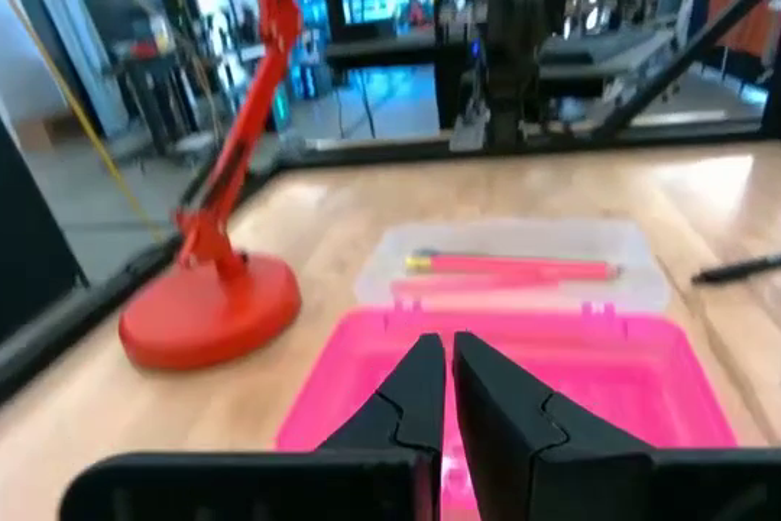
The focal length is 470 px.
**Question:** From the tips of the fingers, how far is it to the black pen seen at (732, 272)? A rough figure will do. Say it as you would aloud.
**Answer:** thirty-six centimetres

